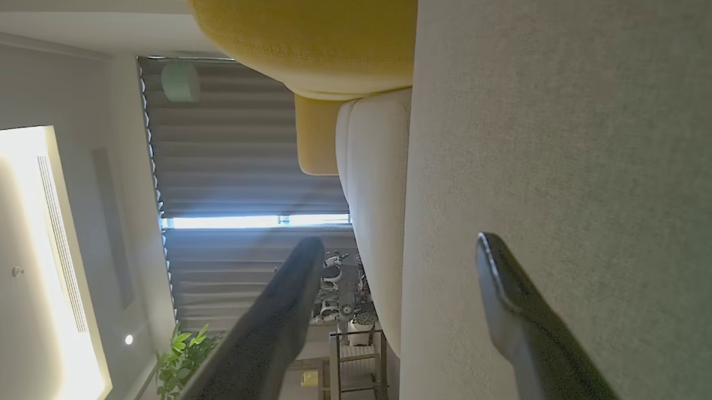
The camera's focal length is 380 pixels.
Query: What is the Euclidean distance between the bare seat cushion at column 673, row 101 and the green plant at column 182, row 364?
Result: About 4.0 metres.
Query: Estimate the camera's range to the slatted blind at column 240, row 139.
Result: It's roughly 3.8 metres from the lens.
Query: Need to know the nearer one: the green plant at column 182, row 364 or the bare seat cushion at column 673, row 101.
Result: The closer one is the bare seat cushion.
